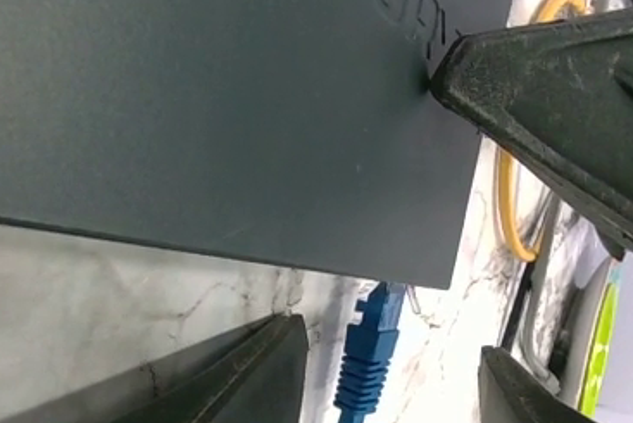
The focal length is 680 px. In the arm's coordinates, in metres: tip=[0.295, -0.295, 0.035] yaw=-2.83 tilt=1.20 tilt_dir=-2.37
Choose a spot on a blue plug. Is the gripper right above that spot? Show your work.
Blue plug: at (368, 347)
Spot straight below the gripper: (302, 345)
Gap right in the picture ≈ 0.012 m
Gap up in the picture ≈ -0.005 m
Picture right, in the arm's axes = (cos(yaw), sin(yaw)) = (cos(-2.83), sin(-2.83)) = (-0.952, -0.307)
Picture up, in the arm's axes = (-sin(yaw), cos(yaw)) = (0.307, -0.952)
Move = gap right × picture right + gap up × picture up = 0.012 × (-0.952, -0.307) + (-0.005) × (0.307, -0.952) = (-0.013, 0.001) m
Goal = tip + move = (0.295, -0.295) + (-0.013, 0.001) = (0.282, -0.294) m
Length of the move = √((-0.013)² + 0.001²) = 0.013 m
Lined up (within 0.02 m)? 0.013 < 0.02, so yes
